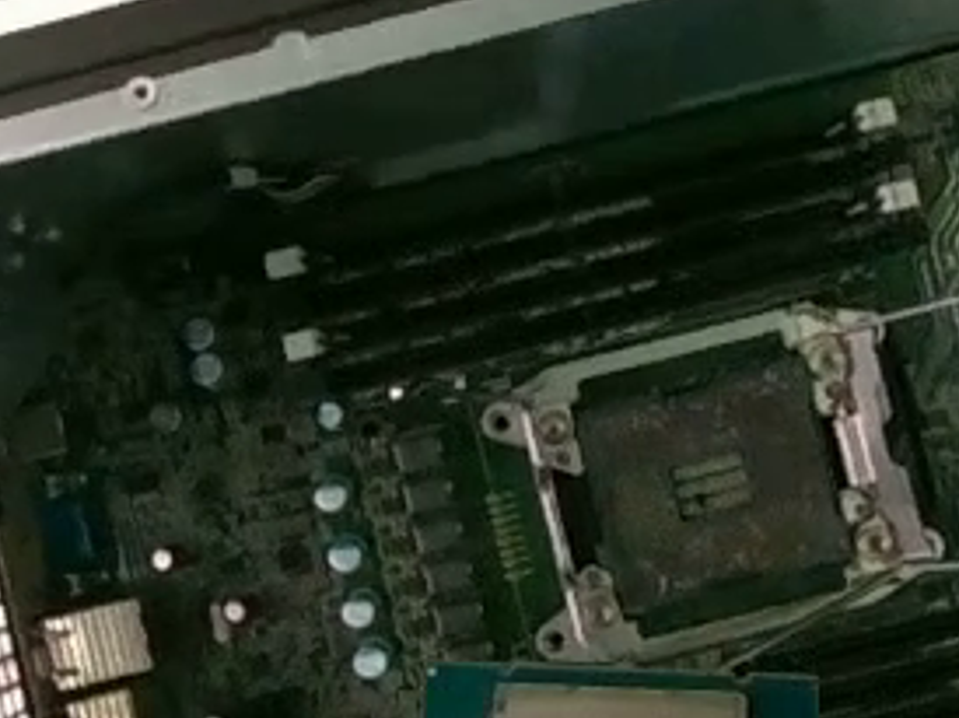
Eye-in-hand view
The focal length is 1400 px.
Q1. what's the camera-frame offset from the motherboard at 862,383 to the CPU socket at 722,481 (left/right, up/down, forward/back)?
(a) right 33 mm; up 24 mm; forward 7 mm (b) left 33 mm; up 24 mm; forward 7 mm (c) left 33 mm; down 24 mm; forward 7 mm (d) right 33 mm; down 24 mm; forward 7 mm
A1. c

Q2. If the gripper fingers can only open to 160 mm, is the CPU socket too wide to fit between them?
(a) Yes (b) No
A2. b

